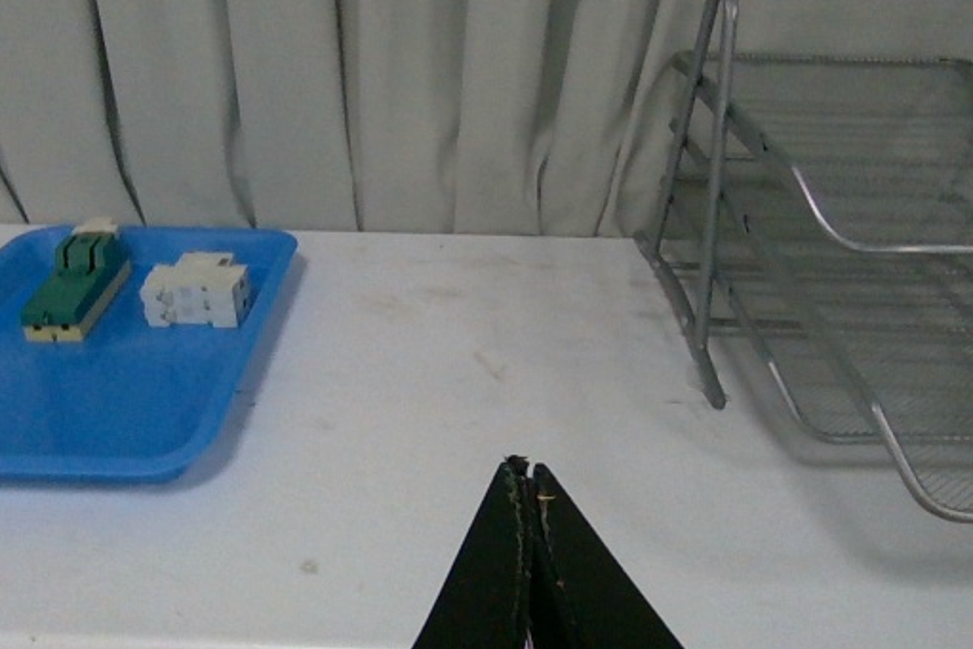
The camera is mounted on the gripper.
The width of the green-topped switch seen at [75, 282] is 5.6 cm.
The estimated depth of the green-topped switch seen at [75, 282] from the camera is 61.7 cm.
